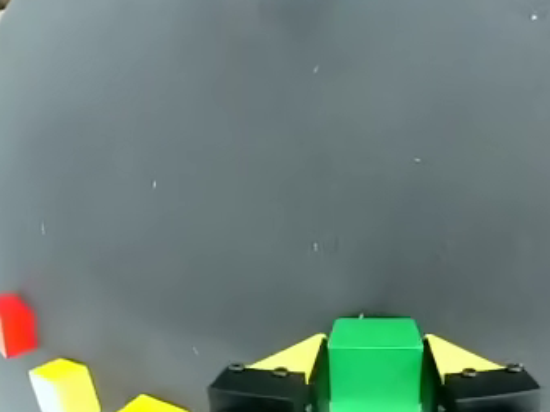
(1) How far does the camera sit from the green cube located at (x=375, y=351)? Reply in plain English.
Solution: The camera sees the green cube located at (x=375, y=351) at a depth of 9.1 cm.
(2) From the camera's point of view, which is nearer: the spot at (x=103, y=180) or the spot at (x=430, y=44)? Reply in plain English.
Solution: When the spot at (x=103, y=180) and the spot at (x=430, y=44) are compared by distance to the camera, the closer is the spot at (x=430, y=44).
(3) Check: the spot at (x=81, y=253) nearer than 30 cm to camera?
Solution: Yes.
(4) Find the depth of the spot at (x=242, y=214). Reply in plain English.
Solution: From where the picture was taken, the spot at (x=242, y=214) is about 13.5 cm away.
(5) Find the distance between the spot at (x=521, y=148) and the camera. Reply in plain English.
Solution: The range from the camera to the spot at (x=521, y=148) is 10.4 cm.
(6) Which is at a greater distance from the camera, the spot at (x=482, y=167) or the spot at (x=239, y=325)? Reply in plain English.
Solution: Of the spot at (x=482, y=167) and the spot at (x=239, y=325), the one farther from the camera is the spot at (x=239, y=325).
